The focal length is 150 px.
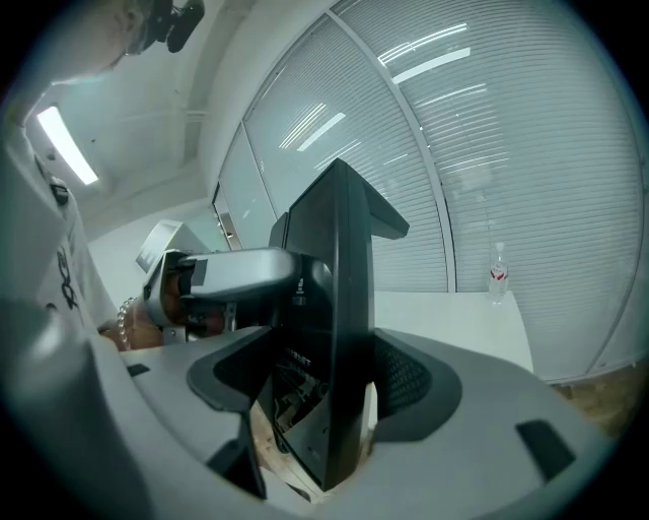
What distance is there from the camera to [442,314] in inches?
20.12

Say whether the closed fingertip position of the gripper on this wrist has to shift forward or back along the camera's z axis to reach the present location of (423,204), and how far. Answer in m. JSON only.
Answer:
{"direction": "forward", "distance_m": 0.465}

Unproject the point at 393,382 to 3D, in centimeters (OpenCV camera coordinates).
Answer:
(4.0, 7.3, 7.0)

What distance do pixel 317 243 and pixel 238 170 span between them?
184.6 cm

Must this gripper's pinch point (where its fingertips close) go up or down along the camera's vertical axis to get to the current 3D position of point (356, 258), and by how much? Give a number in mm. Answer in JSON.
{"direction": "up", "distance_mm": 52}

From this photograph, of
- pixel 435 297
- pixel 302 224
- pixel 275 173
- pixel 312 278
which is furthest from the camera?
pixel 275 173

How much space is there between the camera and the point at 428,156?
460mm

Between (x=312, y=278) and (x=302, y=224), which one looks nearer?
(x=312, y=278)

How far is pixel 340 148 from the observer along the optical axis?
27.22 inches

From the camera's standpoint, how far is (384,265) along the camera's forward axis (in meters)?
0.809

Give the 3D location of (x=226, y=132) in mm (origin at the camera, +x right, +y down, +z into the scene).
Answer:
(-1128, -1426, 1283)

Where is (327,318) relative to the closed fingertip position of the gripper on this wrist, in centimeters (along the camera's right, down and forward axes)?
(0.8, -1.4, -1.4)

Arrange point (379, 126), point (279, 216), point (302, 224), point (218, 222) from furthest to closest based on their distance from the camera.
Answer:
point (218, 222) → point (279, 216) → point (379, 126) → point (302, 224)

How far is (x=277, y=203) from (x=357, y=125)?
0.839 m

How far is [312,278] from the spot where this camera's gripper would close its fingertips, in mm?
38

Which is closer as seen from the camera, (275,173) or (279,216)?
(275,173)

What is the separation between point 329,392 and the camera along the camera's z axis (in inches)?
3.00

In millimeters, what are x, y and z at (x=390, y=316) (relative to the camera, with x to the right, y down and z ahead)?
(300, 271, 643)

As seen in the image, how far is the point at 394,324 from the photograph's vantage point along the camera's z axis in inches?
23.04

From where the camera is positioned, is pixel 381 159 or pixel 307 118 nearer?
pixel 381 159

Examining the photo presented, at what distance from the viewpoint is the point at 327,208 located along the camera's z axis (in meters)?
0.111

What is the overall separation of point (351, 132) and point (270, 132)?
0.702m

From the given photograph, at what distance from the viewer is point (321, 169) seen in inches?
31.95

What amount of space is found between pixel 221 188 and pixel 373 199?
2.565 m

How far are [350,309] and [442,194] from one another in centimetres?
64.3

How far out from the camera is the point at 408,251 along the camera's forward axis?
697 mm

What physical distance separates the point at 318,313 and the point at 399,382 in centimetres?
6.4
